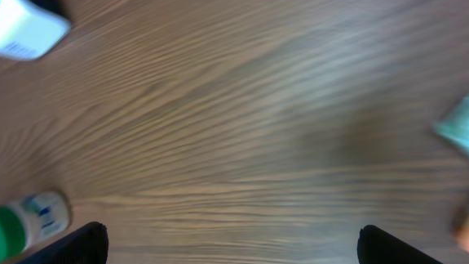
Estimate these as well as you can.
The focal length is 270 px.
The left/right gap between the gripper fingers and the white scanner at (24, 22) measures 234 millimeters to the left.
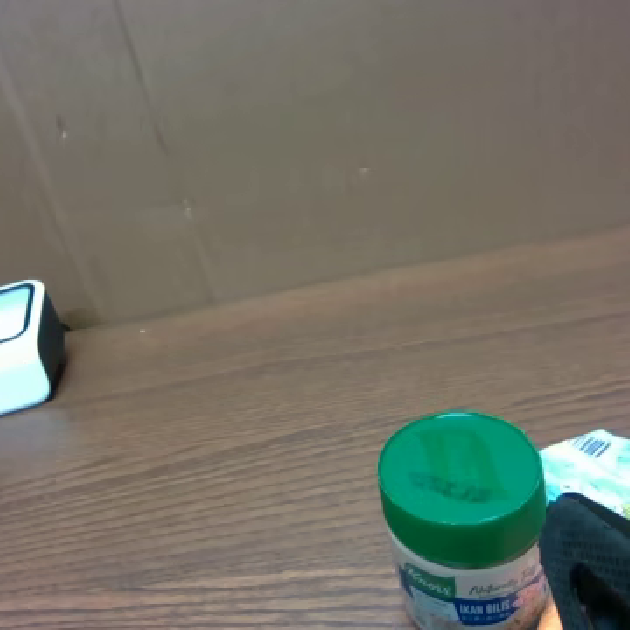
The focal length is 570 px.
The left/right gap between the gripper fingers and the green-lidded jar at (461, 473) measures 74 millimeters to the right.
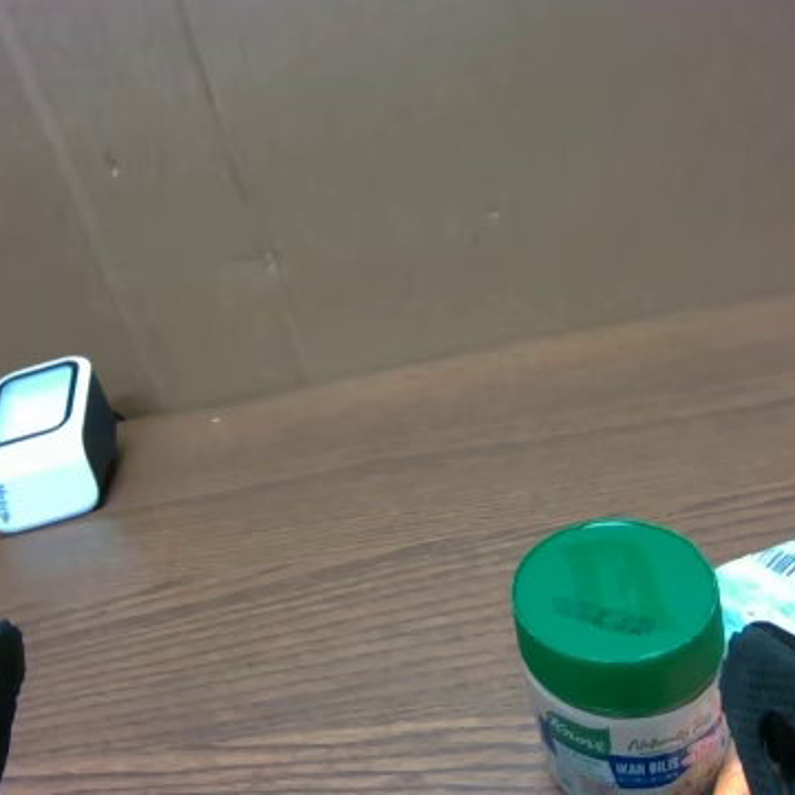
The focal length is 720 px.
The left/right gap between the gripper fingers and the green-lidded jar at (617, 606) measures 71 millimeters to the right.
